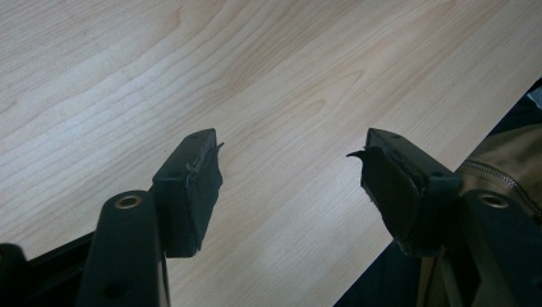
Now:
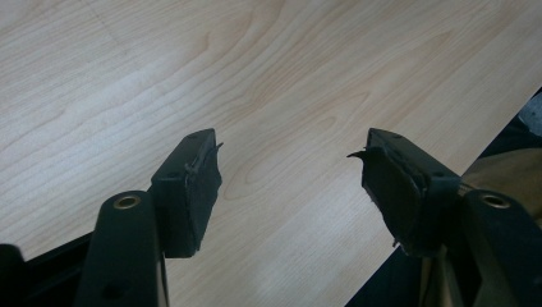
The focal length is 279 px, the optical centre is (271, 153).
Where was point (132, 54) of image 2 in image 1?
[92, 34]
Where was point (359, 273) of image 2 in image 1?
[351, 269]
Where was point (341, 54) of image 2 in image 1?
[332, 28]
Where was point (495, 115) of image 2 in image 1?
[503, 93]
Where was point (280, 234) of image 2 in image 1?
[264, 231]
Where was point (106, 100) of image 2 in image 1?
[65, 88]
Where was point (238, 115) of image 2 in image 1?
[215, 101]
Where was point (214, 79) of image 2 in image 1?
[187, 61]
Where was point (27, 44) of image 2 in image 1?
out of view
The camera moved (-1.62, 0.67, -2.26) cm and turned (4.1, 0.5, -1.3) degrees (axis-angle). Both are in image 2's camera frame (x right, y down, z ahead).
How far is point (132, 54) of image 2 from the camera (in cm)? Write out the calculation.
Same point in image 1: (92, 34)
Lens distortion: small
Corrected for the turn = (92, 34) rotated by (-4.1, -0.5, 1.3) degrees = (96, 52)
Parallax in x = 96 - 132 = -36 px
Pixels from centre = 96 - 271 = -175 px
Depth = (focal length * move right - pixels from centre * move ahead) / parallax = (279 * (-1.62) - (-175) * (-2.26)) / (-36) = (-451.98 - 395.5) / (-36) = -847.48 / (-36) = 23.5 cm
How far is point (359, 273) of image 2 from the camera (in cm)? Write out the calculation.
Same point in image 1: (351, 269)
Lens distortion: small
Corrected for the turn = (351, 269) rotated by (-4.1, -0.5, 1.3) degrees = (348, 295)
Parallax in y = 295 - 273 = 22 px
Pixels from centre = 295 - 153 = 142 px
Depth = (focal length * move down - pixels from centre * move ahead) / parallax = (279 * 0.67 - 142 * (-2.26)) / 22 = (186.93 - (-320.92)) / 22 = 507.85 / 22 = 23.1 cm
